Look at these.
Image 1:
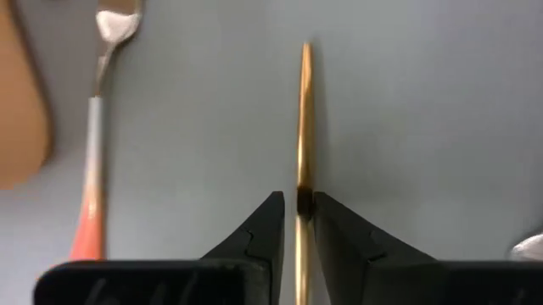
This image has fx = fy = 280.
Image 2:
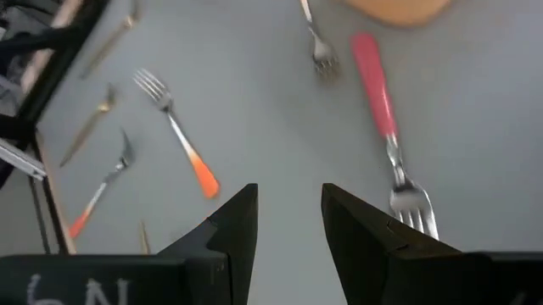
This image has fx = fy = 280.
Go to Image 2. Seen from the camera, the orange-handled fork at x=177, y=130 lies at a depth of 33.2cm.
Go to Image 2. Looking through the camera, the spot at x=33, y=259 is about 3.5cm away.
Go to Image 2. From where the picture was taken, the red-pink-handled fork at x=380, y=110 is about 21.6cm away.
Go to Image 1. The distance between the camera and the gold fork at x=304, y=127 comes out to 10.6cm.
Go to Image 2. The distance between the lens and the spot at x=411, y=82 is 21.6cm.
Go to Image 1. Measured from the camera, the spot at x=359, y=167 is 10.6cm away.
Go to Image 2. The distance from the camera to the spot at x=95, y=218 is 39.1cm.
